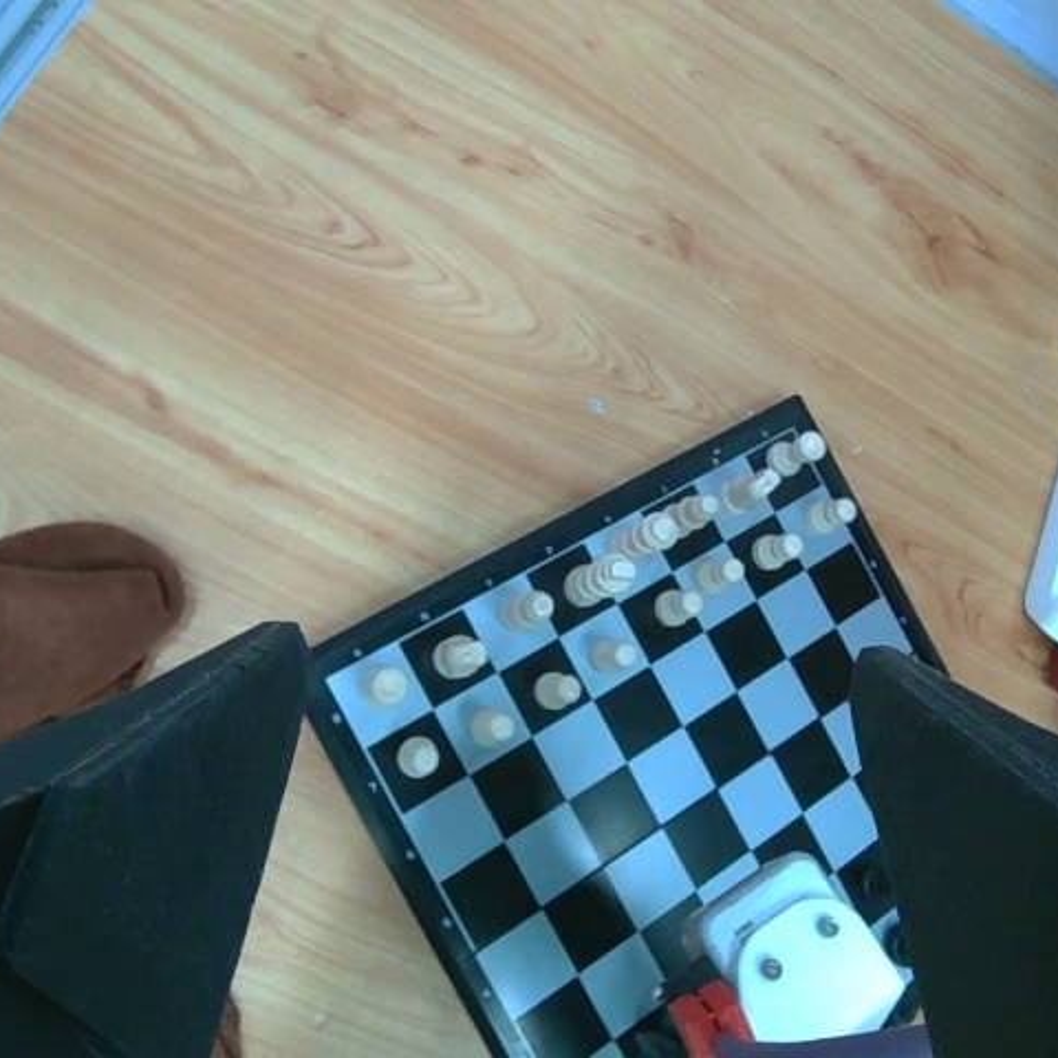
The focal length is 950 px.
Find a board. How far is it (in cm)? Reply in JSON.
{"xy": [571, 836], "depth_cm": 40.7}
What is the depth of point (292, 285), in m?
0.426
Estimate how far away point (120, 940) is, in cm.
9.2
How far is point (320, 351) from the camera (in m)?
0.425
